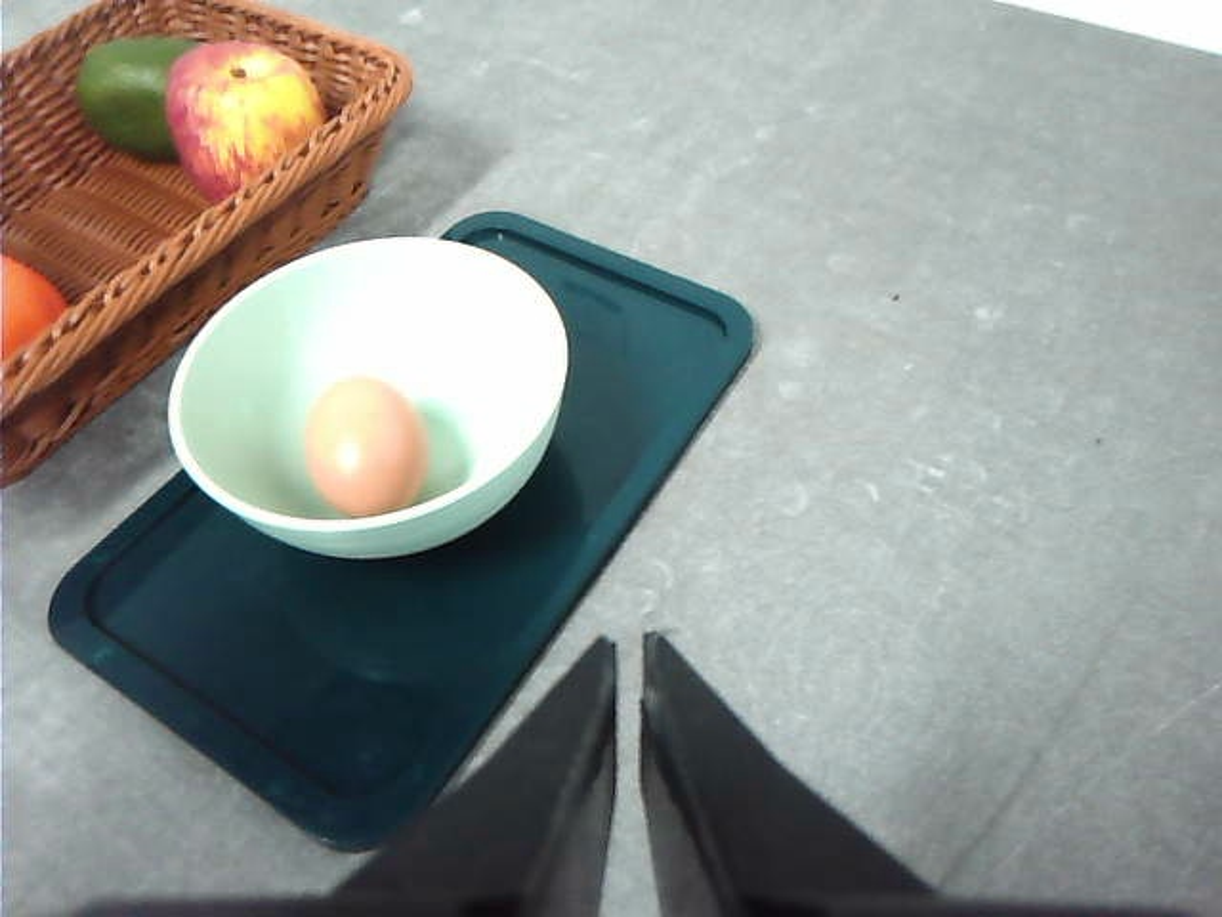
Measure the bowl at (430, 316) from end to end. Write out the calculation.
Actual span ≈ 12.7 cm
Edge pixels: (170, 397), (560, 397)
Span in pixels = 560 − 170 = 390 px
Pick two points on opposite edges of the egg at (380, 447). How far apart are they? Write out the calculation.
Actual span ≈ 4.1 cm
Edge pixels: (306, 447), (426, 447)
Span in pixels = 426 − 306 = 120 px
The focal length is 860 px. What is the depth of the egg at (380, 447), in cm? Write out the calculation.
Depth = focal length × actual span / span in pixels = 860 × 4.1 / 120 = 29.4 cm
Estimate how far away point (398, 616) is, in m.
0.306
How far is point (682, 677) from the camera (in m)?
0.110
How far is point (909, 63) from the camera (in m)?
0.519
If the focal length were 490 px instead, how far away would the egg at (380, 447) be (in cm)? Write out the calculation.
Depth = focal length × actual span / span in pixels = 490 × 4.1 / 120 = 16.7 cm
